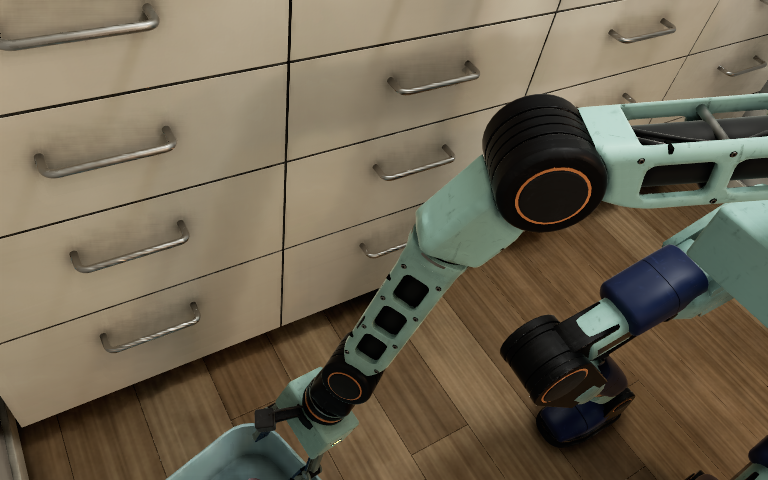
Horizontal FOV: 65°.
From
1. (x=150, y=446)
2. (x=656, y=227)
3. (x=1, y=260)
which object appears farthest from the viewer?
(x=656, y=227)

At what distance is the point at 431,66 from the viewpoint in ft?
2.95

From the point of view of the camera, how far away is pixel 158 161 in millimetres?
762

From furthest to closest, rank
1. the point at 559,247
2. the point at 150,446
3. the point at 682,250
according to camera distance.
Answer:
the point at 559,247 > the point at 150,446 > the point at 682,250

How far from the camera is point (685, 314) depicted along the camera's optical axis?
88.0 cm

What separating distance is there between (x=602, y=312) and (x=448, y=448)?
459 millimetres

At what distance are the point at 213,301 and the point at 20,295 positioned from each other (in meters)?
0.30

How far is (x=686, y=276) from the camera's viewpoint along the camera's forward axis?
0.84 meters

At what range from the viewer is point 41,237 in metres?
0.75

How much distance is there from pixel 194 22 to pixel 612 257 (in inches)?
48.92

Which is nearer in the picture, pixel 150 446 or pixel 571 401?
pixel 571 401

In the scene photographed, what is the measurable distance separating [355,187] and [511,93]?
31.7cm

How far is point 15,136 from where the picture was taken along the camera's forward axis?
0.64 m

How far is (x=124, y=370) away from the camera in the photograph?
1028mm

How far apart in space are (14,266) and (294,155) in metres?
0.39

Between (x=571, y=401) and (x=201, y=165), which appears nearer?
(x=201, y=165)

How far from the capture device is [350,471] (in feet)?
3.63

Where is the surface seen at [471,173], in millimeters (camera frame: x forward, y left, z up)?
(542, -78, 59)

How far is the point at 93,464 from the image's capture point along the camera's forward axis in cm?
105.1

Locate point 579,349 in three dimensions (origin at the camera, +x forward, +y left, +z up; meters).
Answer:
(0.843, -0.271, -0.152)

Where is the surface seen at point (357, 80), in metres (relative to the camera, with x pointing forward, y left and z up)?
(0.841, 0.037, 0.221)

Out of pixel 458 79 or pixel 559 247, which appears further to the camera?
pixel 559 247

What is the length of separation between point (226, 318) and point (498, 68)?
2.067 ft
